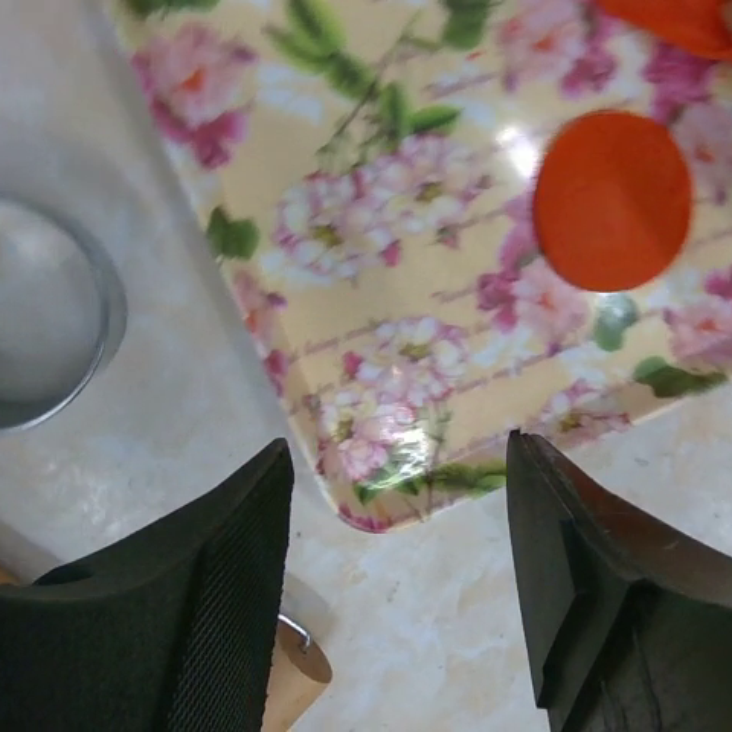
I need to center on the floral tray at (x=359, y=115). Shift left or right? Left.
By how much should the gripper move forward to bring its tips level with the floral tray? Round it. Approx. 12 cm.
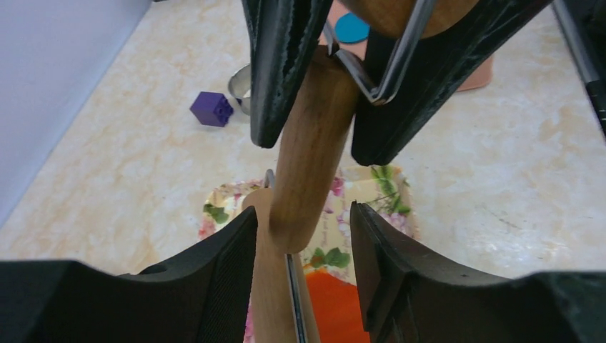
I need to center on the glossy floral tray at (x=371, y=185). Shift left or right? Right.
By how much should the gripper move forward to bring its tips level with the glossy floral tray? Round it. Approx. 11 cm.
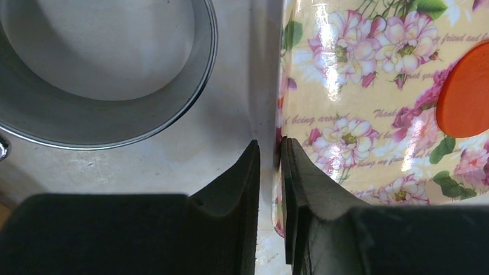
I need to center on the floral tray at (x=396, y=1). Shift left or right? Right.
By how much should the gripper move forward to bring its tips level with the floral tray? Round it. Approx. 5 cm.
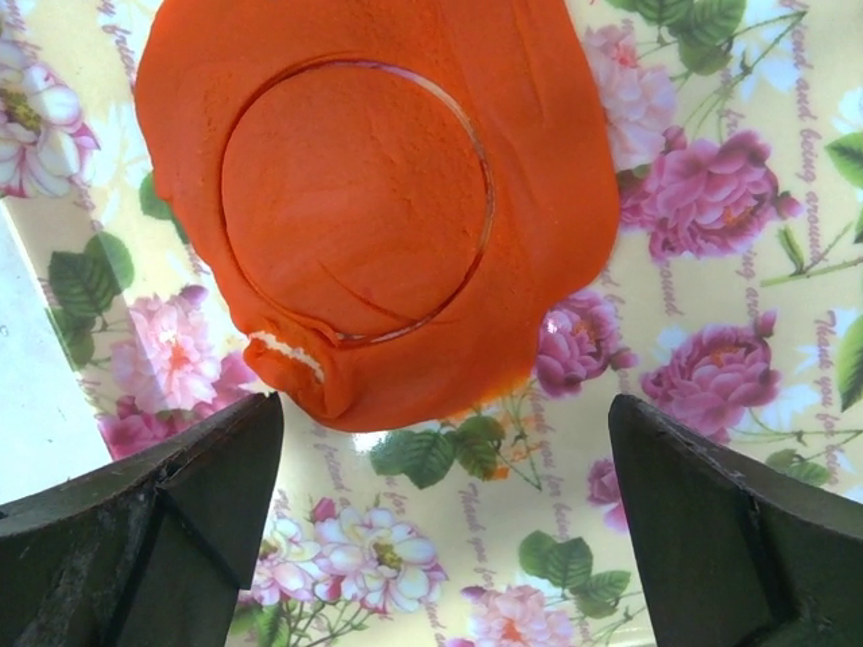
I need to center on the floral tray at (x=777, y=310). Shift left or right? Right.
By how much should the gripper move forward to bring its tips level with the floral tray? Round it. Approx. 2 cm.
